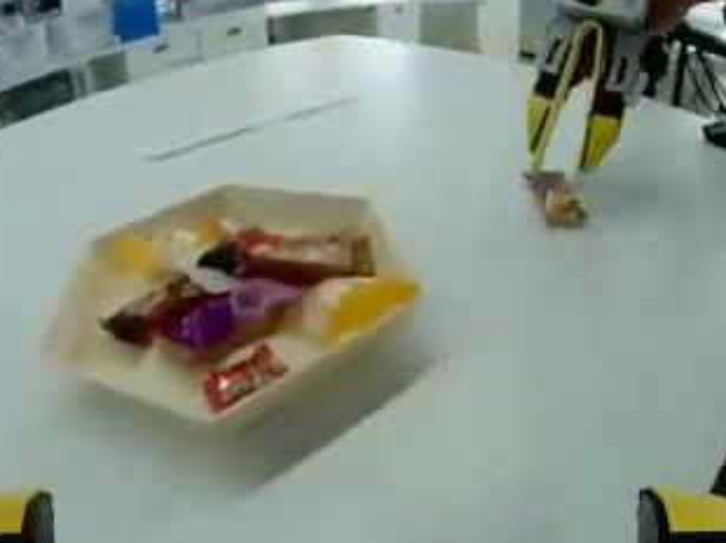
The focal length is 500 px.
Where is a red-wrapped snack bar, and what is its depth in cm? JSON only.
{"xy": [235, 382], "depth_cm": 22.3}
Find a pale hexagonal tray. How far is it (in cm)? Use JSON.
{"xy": [141, 373], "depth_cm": 24.1}
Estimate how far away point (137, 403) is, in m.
0.24
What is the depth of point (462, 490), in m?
0.19
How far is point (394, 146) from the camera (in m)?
0.51
